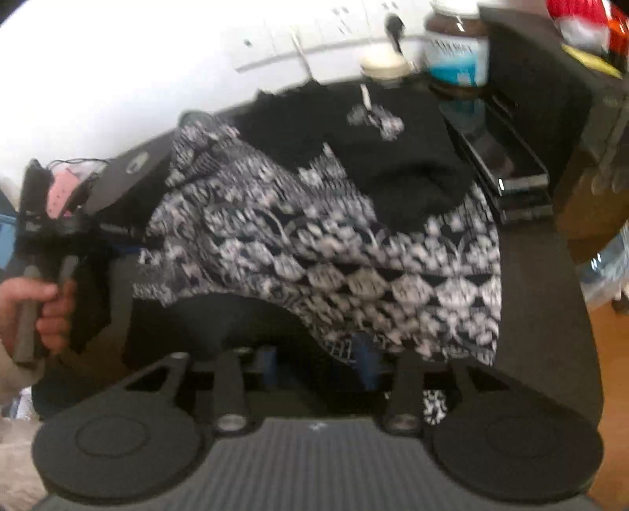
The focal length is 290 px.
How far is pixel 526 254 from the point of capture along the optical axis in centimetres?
22.3

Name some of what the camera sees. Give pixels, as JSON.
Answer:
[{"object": "patterned sweater", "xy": [314, 251]}]

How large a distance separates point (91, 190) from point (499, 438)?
2.572ft

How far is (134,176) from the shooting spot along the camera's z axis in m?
0.48

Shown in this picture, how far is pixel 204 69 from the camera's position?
1.365 ft

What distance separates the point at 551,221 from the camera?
0.753ft

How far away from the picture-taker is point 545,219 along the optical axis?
0.23m

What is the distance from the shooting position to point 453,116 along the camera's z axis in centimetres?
30.6

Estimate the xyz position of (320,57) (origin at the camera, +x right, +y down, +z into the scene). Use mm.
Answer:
(3, -362, 403)

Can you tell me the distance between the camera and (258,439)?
0.175ft

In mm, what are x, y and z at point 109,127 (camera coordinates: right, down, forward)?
(-478, -335, 494)

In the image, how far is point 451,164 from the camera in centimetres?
24.8

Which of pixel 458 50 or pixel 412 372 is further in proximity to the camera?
pixel 458 50

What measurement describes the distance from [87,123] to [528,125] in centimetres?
85.7

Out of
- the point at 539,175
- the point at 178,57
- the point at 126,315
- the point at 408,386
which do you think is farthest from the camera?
the point at 178,57

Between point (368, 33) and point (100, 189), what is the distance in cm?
61.9

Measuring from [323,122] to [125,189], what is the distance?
388mm

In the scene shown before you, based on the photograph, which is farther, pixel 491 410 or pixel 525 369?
pixel 525 369
